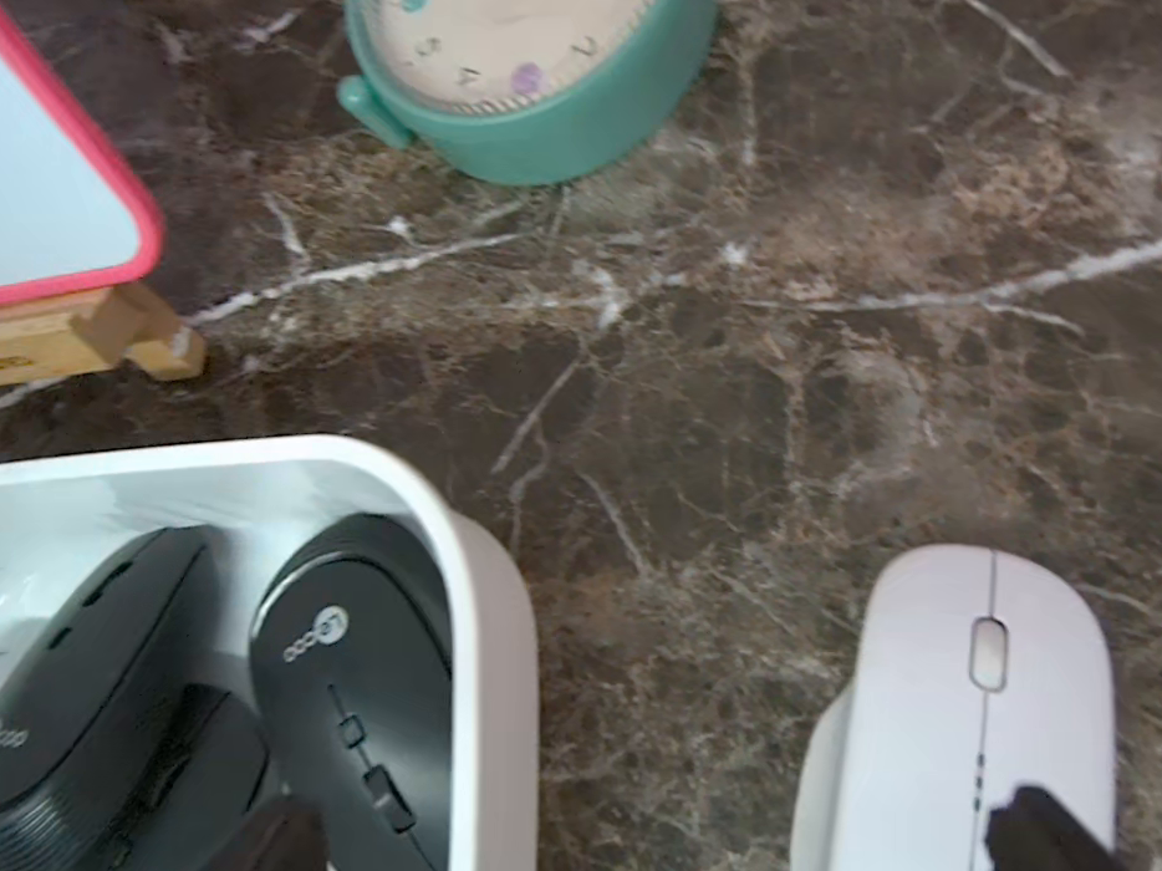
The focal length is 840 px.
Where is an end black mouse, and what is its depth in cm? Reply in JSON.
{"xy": [49, 770], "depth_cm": 22.0}
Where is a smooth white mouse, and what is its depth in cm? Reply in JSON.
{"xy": [969, 713], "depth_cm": 18.8}
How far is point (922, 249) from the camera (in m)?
0.248
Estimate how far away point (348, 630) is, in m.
0.231
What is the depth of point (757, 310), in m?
0.258
